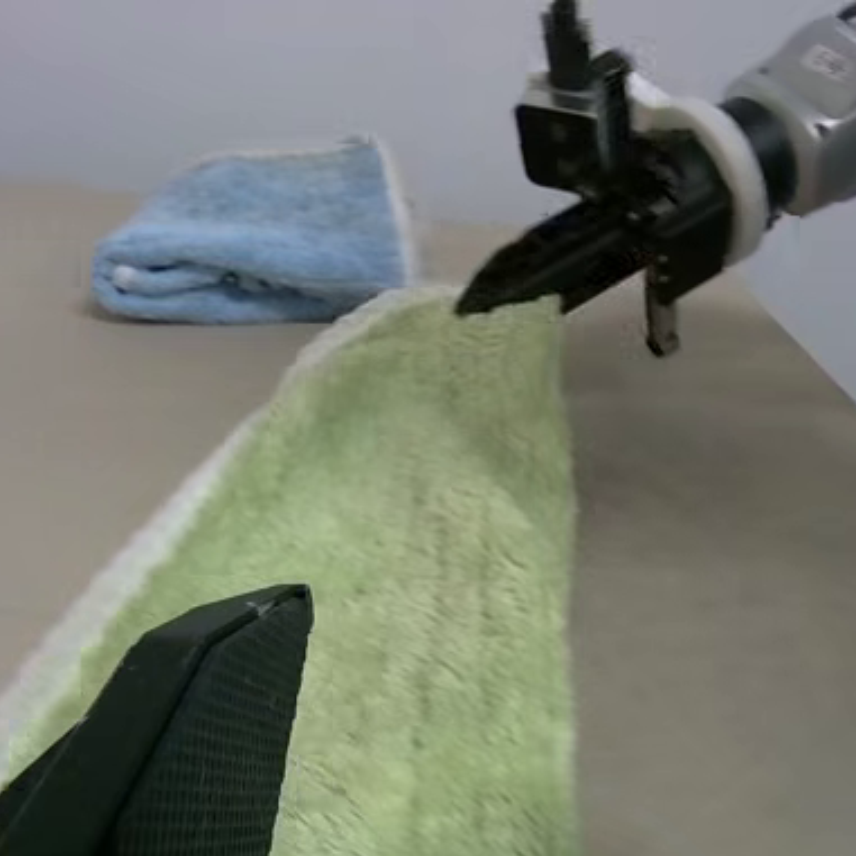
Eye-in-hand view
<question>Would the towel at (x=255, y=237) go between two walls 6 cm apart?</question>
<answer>nope</answer>
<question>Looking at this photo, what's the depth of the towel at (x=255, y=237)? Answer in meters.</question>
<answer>Approximately 0.373 m.</answer>
